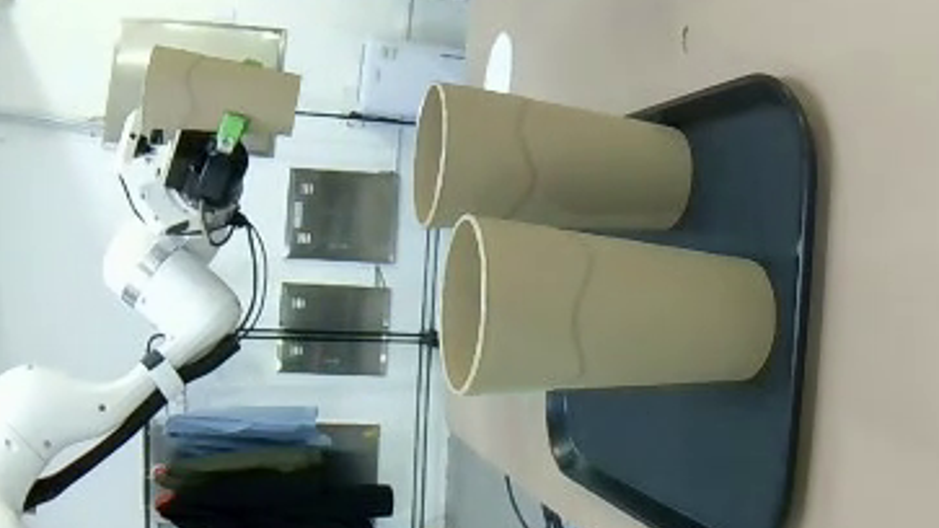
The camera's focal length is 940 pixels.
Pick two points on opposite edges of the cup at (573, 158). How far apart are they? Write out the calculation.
Actual span ≈ 16.6 cm
Endpoints: (417, 156), (692, 160)
Apparent span = √((692 − 417)² + (160 − 156)²) = 275 px
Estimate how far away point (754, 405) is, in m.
0.491
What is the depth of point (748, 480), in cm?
49.2
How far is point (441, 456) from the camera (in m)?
4.277
